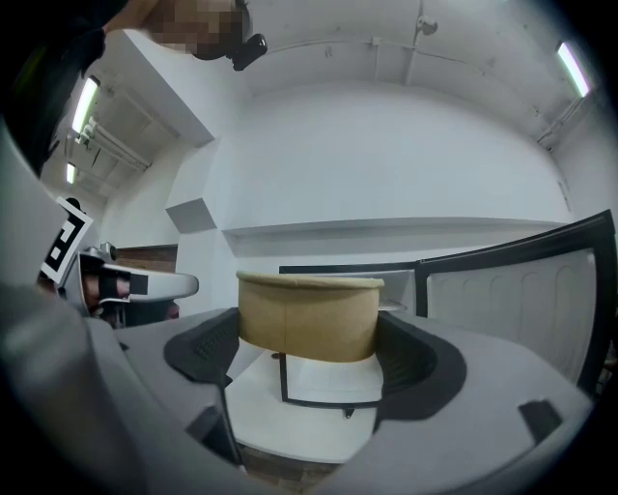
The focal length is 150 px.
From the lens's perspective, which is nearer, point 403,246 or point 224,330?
point 224,330

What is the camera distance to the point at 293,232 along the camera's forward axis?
896 mm

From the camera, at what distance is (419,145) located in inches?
28.51

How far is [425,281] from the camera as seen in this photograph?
11.81 inches

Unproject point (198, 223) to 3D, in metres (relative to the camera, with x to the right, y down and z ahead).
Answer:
(-0.712, -0.133, 0.795)

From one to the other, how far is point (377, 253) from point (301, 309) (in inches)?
32.42

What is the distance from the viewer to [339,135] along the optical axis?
0.826m

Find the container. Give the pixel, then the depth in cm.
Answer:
(307,316), 6.5 cm

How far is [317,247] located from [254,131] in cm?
107.7

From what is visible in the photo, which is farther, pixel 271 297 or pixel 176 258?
pixel 176 258

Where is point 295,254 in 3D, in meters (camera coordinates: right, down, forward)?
(-0.084, 0.061, 0.869)

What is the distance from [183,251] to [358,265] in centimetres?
108.3

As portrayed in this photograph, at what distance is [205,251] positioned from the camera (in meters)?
0.775

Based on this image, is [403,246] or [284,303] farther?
[403,246]

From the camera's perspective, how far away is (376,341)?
7.3cm

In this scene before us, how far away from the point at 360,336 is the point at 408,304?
1.363 feet

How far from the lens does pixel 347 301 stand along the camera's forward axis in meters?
0.065

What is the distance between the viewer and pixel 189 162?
79.7 centimetres
